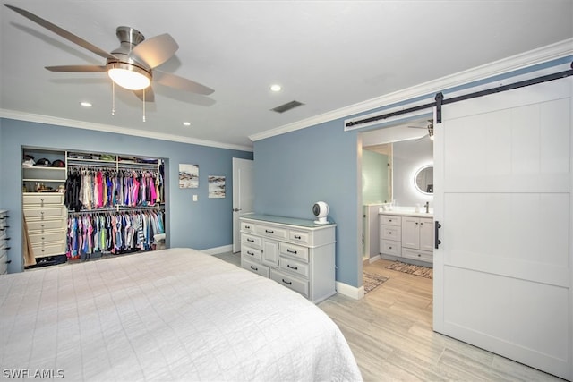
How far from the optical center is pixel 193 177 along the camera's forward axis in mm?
4633

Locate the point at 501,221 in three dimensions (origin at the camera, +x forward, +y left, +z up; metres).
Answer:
(1.86, -1.77, -0.25)

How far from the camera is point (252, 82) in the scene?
219 centimetres

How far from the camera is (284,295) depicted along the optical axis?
133cm

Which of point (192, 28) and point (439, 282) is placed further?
point (439, 282)

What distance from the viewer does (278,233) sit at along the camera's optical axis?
310 cm

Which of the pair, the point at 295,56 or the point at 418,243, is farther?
the point at 418,243

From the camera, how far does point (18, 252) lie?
9.88ft

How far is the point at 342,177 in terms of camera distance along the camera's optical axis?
3.02m

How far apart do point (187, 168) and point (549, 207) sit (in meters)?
4.88

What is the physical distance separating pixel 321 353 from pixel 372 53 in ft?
6.55

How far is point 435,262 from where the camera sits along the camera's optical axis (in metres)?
2.21

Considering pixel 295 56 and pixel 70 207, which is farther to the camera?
pixel 70 207

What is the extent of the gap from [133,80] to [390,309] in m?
3.24

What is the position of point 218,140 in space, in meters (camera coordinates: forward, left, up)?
(4.80, 1.43, 1.06)

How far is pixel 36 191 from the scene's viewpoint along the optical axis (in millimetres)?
4035

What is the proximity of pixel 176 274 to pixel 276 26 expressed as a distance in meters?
1.83

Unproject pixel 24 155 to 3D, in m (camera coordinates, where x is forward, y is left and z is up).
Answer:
(3.98, 4.60, 0.63)

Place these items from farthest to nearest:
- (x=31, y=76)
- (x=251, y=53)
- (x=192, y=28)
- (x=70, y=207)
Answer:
1. (x=70, y=207)
2. (x=31, y=76)
3. (x=251, y=53)
4. (x=192, y=28)

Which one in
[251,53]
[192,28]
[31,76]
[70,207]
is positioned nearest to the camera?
[192,28]

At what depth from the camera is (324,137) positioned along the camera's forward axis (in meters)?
3.21

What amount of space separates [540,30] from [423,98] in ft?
2.86

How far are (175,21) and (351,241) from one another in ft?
9.03
